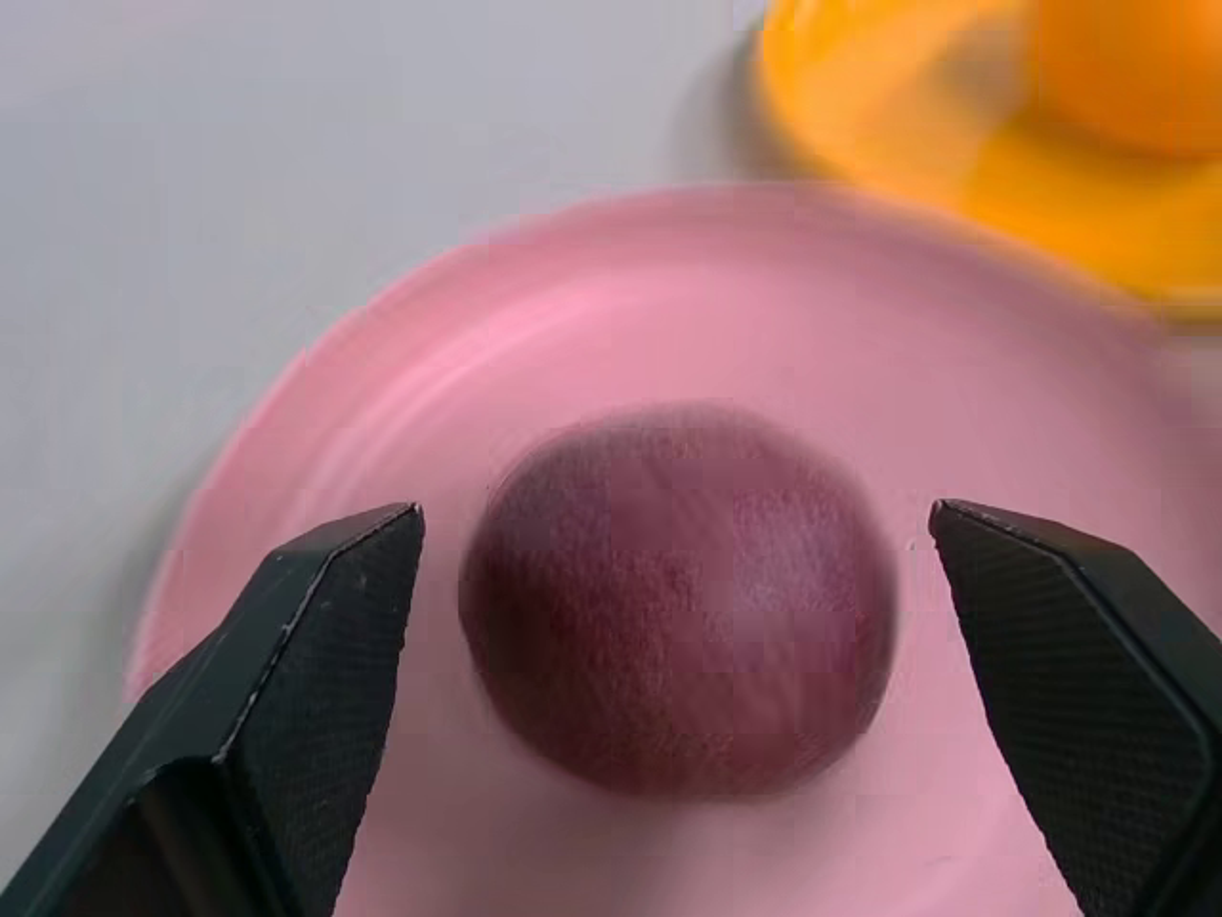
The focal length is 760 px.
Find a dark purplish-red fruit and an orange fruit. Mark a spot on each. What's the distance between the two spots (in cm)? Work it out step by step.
Dark purplish-red fruit: at (682, 598), depth ≈ 9.2 cm
Orange fruit: at (1144, 65), depth ≈ 17.8 cm
Difference in the image plane ≈ 16.2 cm
Depth difference = 17.8 - 9.2 = 8.6 cm
Straight-line distance = sqrt(difference in the image plane^2 + depth difference^2) = sqrt(16.2^2 + 8.6^2) = 18.3 cm
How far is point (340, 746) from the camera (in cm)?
7.6
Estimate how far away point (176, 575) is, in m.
0.14
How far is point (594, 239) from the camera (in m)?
0.19
